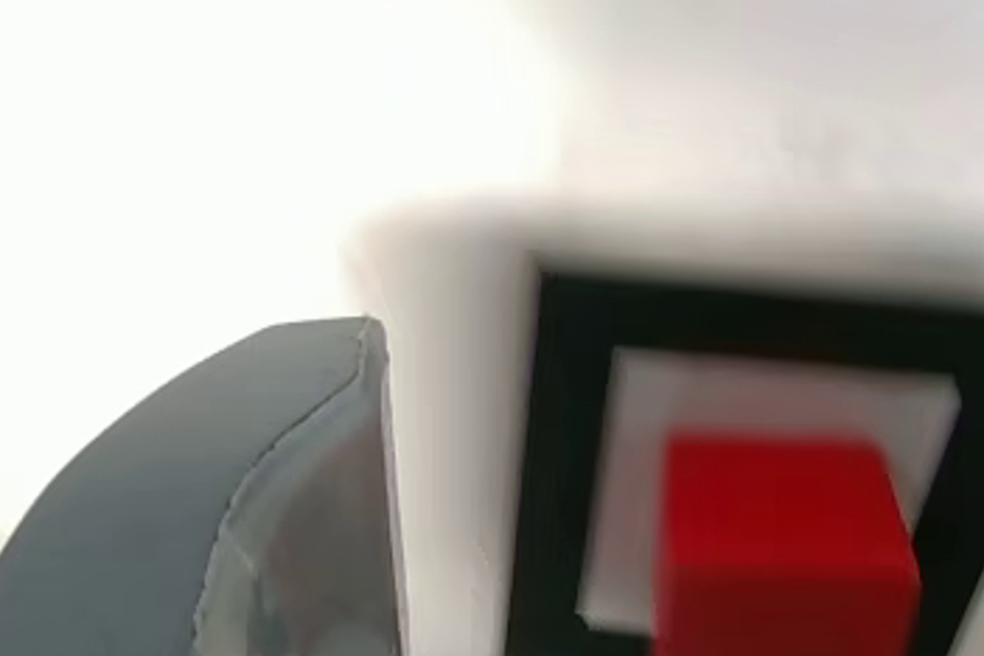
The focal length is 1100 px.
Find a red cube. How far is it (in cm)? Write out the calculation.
Pixel: (783, 553)
Edge pixels: (656, 572), (916, 588)
Span in pixels = sqrt((916 - 656)**2 + (588 - 572)**2) = 260 px
Real span ~ 4.2 cm
Distance = focal length * real span / span in pixels = 1100 * 4.2 / 260 = 17.8 cm
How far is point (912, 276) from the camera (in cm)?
19.0
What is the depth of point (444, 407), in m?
0.223
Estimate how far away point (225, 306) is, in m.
0.219
